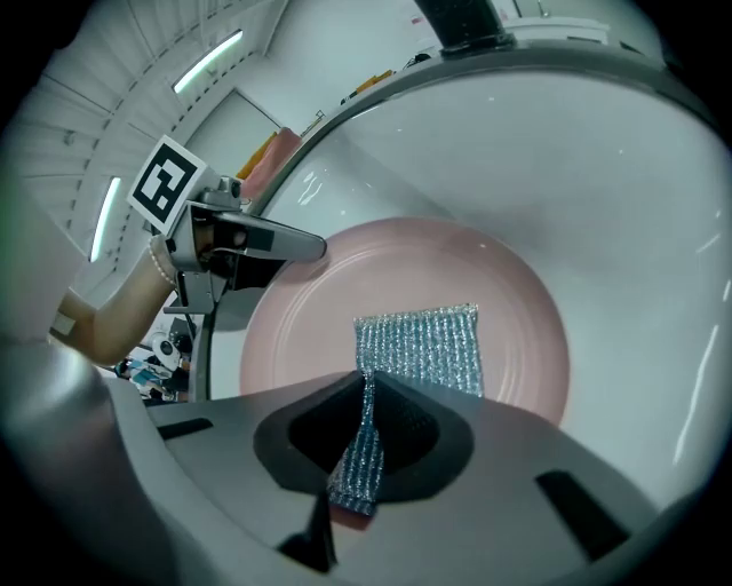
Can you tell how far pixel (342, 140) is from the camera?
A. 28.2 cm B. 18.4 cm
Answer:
B.
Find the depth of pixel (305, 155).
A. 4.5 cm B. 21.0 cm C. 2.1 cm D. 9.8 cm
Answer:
B.
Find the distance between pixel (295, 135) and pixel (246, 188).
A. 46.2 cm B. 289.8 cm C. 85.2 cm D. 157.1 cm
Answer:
A.
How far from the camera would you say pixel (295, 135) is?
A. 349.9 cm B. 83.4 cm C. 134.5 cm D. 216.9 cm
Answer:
B.
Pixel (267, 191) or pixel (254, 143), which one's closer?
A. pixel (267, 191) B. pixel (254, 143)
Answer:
A.
